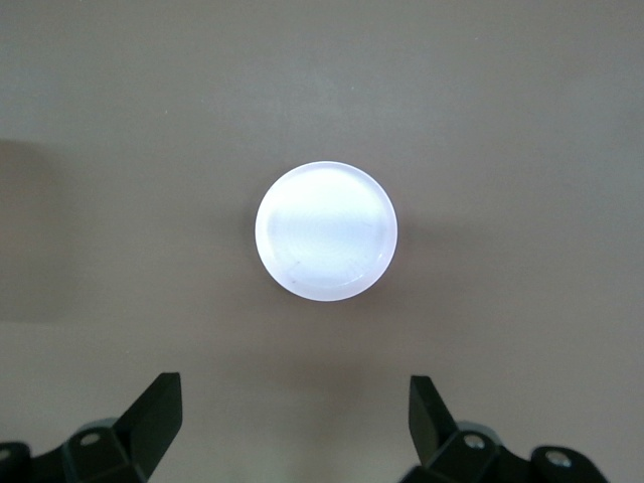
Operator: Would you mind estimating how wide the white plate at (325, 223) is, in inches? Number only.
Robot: 7.2
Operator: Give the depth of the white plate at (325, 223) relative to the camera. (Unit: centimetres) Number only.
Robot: 51.3
